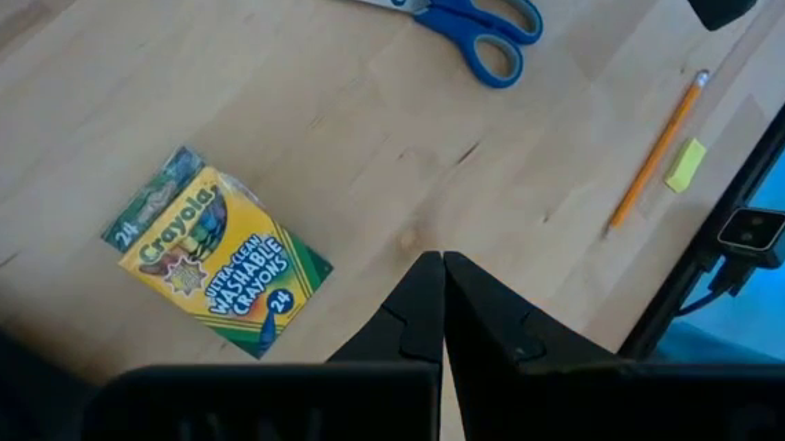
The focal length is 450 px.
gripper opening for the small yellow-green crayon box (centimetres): 7.2
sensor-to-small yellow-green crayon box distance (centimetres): 25.0
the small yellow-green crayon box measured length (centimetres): 11.7
